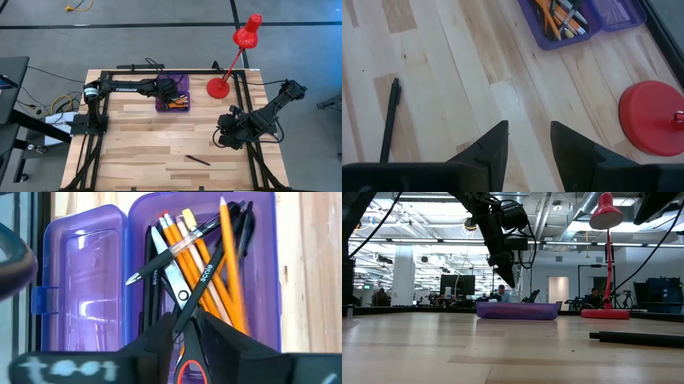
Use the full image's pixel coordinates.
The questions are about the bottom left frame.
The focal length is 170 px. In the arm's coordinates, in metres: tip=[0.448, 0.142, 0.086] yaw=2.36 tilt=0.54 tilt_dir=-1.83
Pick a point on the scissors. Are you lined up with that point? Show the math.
Scissors: pixel (178, 288)
Where the gripper would land: (203, 315)
Error right in the picture ≈ -0.022 m
Error up in the picture ≈ 0.028 m
Picture right, in the arm's axes = (cos(yaw), sin(yaw)) = (cos(2.36), sin(2.36)) = (-0.710, 0.704)
Picture up, in the arm's axes = (-sin(yaw), cos(yaw)) = (-0.704, -0.710)
Move = error right × picture right + error up × picture up = -0.022 × (-0.710, 0.704) + 0.028 × (-0.704, -0.710) = (-0.004, -0.035) m
Goal = tip + move = (0.448, 0.142) + (-0.004, -0.035) = (0.444, 0.107) m
Length of the move = √((-0.004)² + (-0.035)²) = 0.035 m
Lined up (within 0.02 m)? 0.035 ≥ 0.02, so no
